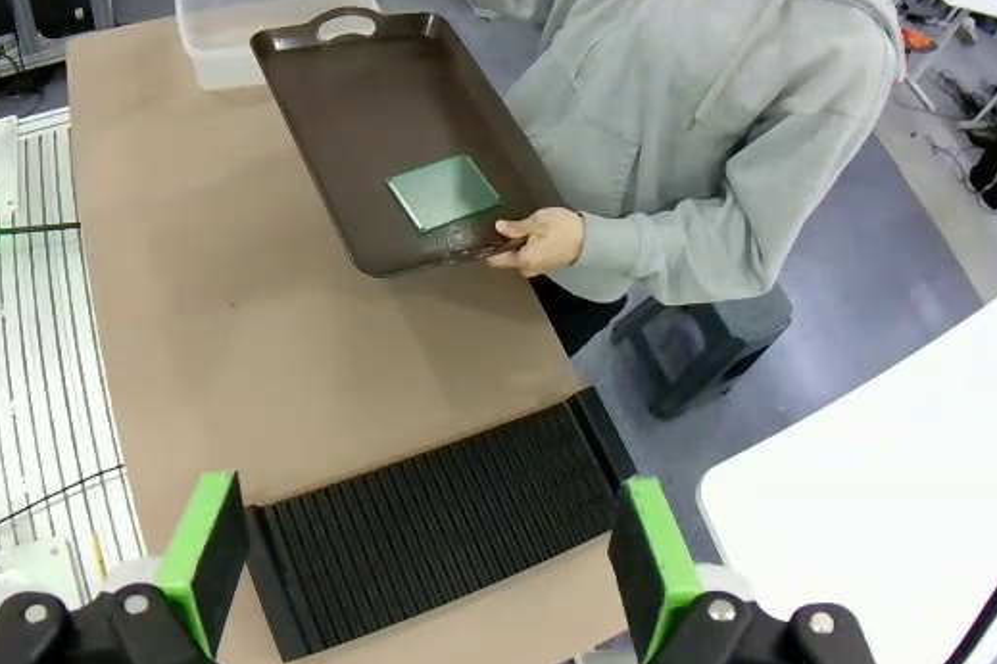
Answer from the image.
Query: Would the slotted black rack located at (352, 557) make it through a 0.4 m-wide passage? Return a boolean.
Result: true
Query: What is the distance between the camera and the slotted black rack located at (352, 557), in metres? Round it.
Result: About 0.74 m from the camera.
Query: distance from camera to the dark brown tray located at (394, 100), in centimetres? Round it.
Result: Estimated at 86 cm.
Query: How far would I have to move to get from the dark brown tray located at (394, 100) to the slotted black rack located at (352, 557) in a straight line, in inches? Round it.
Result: Around 22 in.
